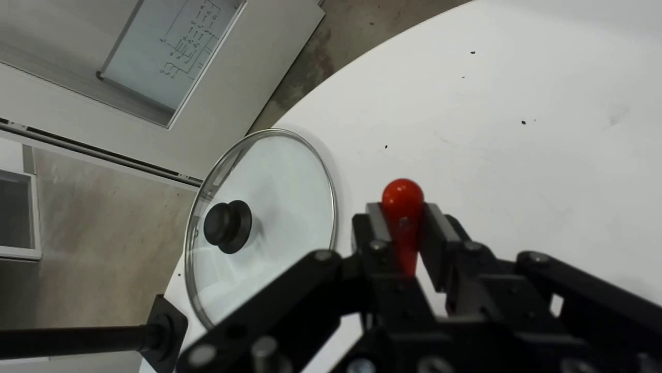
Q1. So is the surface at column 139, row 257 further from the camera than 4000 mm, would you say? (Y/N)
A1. N.

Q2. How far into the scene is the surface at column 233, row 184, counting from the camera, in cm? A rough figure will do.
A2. Approx. 49 cm.

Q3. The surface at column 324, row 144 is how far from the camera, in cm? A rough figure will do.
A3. Approx. 41 cm.

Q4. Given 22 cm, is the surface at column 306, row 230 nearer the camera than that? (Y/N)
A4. N.

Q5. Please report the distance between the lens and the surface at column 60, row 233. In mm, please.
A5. Approx. 2670 mm.

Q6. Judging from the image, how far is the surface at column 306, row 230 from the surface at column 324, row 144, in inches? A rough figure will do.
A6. Approx. 4 in.

